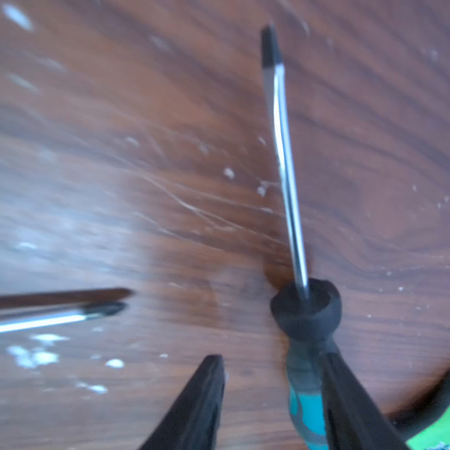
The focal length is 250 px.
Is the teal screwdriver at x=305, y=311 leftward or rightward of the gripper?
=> Right
